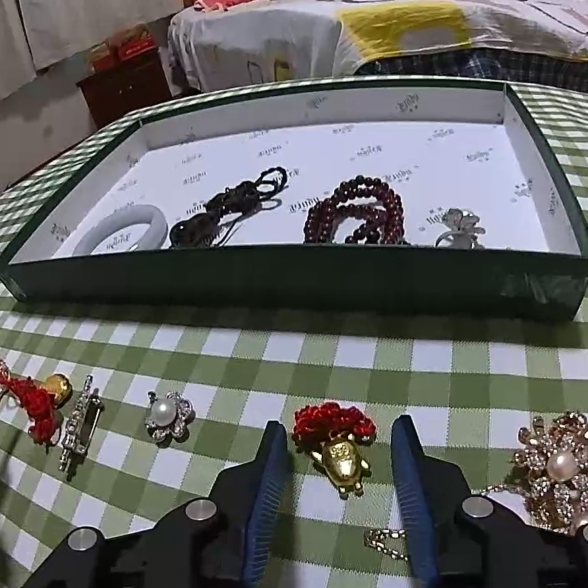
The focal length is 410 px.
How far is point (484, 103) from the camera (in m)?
0.260
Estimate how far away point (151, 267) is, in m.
0.163
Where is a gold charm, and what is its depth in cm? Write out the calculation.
Location: (339, 460)
Edges: (326, 475), (362, 457)
Apparent size = √((362 − 326)² + (475 − 457)²) = 40 px
True size ≈ 1.3 cm
Depth = focal length × true size / apparent size = 410 × 1.3 / 40 = 13.3 cm
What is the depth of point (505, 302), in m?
0.146
